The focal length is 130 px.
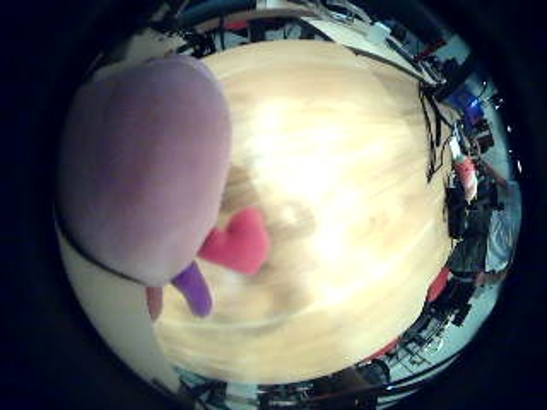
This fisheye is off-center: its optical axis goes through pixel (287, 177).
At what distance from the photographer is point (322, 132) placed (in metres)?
0.138

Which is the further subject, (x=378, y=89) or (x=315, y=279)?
(x=378, y=89)

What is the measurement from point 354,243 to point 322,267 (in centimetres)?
4.6

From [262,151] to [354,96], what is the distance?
16.4cm

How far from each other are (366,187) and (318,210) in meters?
0.068

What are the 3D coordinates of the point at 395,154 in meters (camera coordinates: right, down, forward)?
(0.162, -0.050, 0.147)

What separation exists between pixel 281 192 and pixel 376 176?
122mm

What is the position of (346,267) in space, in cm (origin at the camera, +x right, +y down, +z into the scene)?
(7.1, 9.1, 12.5)

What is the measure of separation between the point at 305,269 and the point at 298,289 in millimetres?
28

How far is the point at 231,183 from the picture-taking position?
0.124m

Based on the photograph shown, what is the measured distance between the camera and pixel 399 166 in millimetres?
145

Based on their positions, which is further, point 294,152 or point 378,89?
point 378,89

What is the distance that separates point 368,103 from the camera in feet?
0.497

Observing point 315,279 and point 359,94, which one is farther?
point 359,94

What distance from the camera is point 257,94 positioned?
136mm

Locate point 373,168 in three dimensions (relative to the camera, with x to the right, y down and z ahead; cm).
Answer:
(11.1, -2.6, 14.0)

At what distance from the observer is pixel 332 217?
0.425 feet

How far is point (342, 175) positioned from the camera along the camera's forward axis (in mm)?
135

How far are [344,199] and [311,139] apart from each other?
0.076m

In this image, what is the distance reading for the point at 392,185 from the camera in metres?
0.141

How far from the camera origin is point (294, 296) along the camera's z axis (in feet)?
0.385
